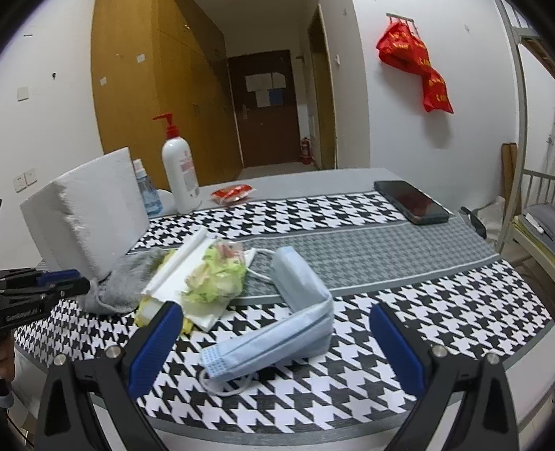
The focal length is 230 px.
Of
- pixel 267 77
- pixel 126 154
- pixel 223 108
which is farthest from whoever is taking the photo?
pixel 267 77

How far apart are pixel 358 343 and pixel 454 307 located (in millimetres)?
104

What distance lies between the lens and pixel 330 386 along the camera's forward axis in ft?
0.39

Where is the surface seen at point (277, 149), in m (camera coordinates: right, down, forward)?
(0.008, -1.326, 3.776)

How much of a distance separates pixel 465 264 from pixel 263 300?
23.8 centimetres

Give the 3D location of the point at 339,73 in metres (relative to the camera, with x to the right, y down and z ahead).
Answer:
(0.493, -1.213, 1.440)

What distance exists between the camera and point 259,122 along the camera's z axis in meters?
3.56

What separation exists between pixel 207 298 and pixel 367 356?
135 mm

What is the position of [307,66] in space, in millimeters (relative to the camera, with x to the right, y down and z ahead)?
(424, -2268, 2608)

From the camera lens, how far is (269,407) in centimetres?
11.1

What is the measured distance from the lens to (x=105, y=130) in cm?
120.9

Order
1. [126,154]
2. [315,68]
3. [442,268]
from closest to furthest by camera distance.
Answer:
[442,268] < [126,154] < [315,68]

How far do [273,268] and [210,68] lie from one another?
293.2cm

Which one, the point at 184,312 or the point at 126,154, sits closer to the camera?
the point at 184,312

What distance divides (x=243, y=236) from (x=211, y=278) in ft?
0.46

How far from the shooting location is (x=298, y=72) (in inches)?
122.88

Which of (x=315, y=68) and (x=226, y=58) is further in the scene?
(x=226, y=58)

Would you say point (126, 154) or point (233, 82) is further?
point (233, 82)

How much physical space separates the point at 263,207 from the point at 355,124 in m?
1.34

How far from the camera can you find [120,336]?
0.545ft

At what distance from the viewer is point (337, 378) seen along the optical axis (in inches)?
4.91

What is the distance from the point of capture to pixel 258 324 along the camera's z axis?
0.18 meters

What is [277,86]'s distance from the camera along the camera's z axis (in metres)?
3.26
